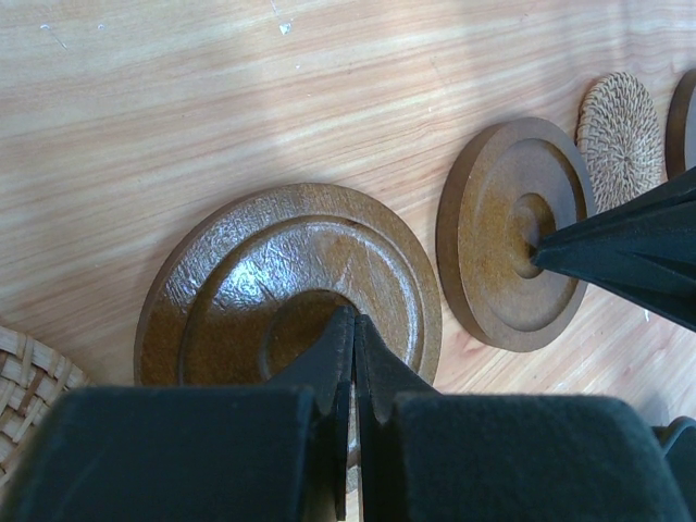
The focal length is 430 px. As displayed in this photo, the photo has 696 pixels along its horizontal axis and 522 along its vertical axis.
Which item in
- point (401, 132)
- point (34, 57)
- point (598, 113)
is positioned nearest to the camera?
point (34, 57)

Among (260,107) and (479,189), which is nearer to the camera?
(260,107)

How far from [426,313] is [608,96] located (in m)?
0.18

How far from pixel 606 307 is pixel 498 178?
14.1 cm

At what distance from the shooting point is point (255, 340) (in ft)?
0.43

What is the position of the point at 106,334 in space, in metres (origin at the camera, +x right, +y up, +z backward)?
(-0.068, -0.019, -0.114)

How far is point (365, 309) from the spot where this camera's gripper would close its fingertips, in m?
0.006

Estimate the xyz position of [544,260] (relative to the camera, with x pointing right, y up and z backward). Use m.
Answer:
(0.090, 0.002, -0.202)

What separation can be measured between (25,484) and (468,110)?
18.9 cm

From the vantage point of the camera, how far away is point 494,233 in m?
0.19

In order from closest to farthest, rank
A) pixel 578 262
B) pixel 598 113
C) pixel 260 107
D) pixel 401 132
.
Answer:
pixel 260 107, pixel 401 132, pixel 578 262, pixel 598 113

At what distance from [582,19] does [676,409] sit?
0.31 meters

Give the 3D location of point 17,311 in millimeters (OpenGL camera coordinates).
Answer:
(-83, -12, -103)

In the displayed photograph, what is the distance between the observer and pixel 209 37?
4.83 inches

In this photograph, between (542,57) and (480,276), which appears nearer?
(480,276)

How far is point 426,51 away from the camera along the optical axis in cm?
16.8

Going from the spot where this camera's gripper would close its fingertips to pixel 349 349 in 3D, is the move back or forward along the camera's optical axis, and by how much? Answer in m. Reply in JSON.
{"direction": "back", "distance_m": 0.045}

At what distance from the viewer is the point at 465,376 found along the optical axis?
0.20 metres

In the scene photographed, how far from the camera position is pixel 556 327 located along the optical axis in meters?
0.21

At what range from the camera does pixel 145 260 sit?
0.388 feet

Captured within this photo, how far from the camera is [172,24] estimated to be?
11.7 cm

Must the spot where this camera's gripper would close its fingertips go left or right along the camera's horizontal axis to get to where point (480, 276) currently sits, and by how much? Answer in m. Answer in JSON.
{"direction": "right", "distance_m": 0.054}

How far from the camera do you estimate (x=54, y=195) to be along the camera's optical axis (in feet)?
0.35

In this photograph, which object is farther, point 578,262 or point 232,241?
point 578,262

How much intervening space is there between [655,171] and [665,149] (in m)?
0.04

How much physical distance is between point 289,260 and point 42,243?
0.06 m

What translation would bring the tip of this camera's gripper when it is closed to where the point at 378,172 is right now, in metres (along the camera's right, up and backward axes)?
(0.010, 0.053, -0.011)
